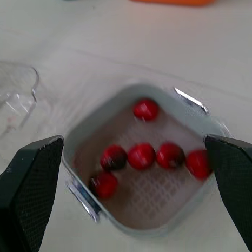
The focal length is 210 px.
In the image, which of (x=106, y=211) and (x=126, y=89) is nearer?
(x=106, y=211)

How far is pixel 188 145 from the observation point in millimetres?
259

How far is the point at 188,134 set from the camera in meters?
0.262

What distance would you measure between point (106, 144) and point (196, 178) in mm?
118

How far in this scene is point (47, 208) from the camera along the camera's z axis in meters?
0.078

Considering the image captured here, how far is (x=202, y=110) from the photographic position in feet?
0.768

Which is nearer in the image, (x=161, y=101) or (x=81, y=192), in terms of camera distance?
(x=81, y=192)

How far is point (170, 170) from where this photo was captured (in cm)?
23.9

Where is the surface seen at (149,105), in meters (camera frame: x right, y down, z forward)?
(0.029, -0.026, 0.267)

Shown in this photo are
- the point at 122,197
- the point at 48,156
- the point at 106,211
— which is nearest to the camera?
the point at 48,156

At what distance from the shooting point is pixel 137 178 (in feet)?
0.824

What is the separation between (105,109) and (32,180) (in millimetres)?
200

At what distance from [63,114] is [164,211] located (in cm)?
22.5

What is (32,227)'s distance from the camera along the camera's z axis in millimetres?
65

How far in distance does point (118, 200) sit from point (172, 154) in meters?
0.081

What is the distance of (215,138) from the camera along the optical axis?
0.098m

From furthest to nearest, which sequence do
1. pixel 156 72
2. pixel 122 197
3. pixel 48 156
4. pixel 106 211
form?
pixel 156 72, pixel 122 197, pixel 106 211, pixel 48 156

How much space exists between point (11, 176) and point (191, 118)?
0.214 metres

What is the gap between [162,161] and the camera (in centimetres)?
23.3

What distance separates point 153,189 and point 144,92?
0.120 metres

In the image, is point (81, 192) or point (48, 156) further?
point (81, 192)

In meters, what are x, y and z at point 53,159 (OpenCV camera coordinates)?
(-0.031, 0.014, 0.088)

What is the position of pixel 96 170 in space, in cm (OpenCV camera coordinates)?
(-3.8, 5.7, 27.0)
